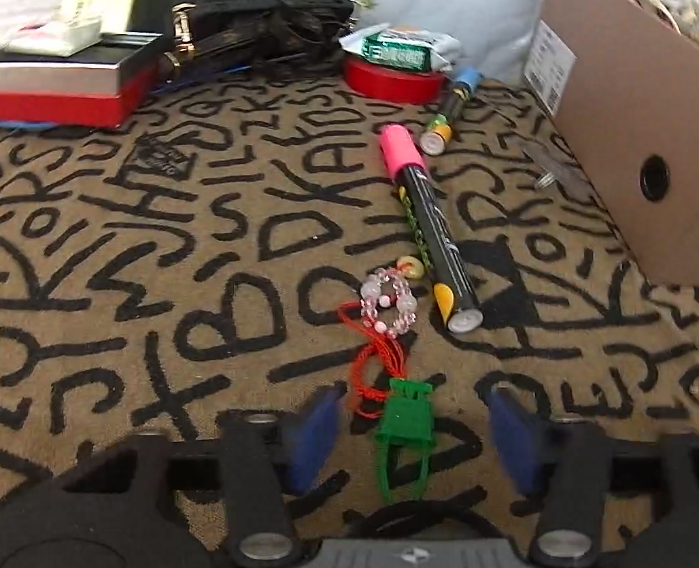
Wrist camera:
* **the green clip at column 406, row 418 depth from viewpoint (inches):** 6.2
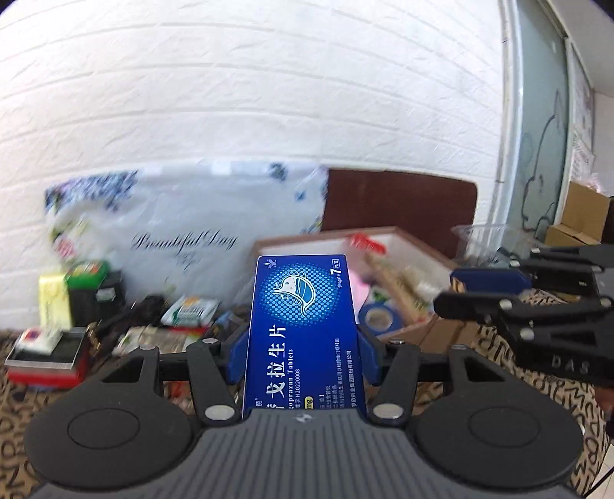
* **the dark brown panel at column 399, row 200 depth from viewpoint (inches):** 22.4
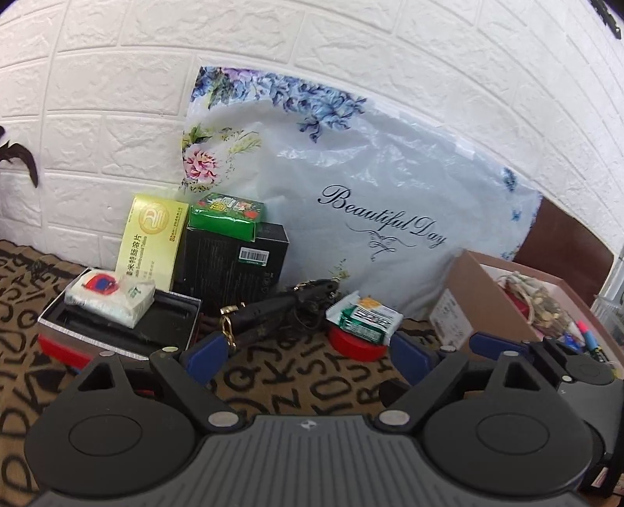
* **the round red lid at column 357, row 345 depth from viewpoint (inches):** 11.6
